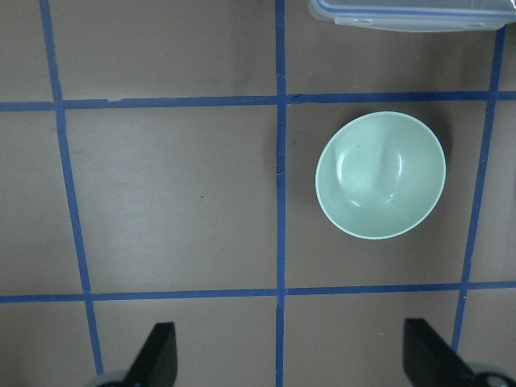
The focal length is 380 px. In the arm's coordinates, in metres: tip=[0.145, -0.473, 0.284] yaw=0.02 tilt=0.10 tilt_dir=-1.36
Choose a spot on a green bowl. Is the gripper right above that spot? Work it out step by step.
Green bowl: at (380, 173)
Going straight down, the gripper lands at: (265, 191)
Offset right in the picture ≈ 0.135 m
Offset up in the picture ≈ 0.017 m
Picture right, in the arm's axes = (cos(yaw), sin(yaw)) = (cos(0.02), sin(0.02)) = (1.000, 0.020)
Picture up, in the arm's axes = (-sin(yaw), cos(yaw)) = (-0.020, 1.000)
Move = offset right × picture right + offset up × picture up = 0.135 × (1.000, 0.020) + 0.017 × (-0.020, 1.000) = (0.135, 0.020) m
New position = tip + move = (0.145, -0.473) + (0.135, 0.020) = (0.280, -0.453) m
Distance to move = √(0.135² + 0.020²) = 0.136 m
Lined up (within 0.02 m)? 0.136 ≥ 0.02, so no
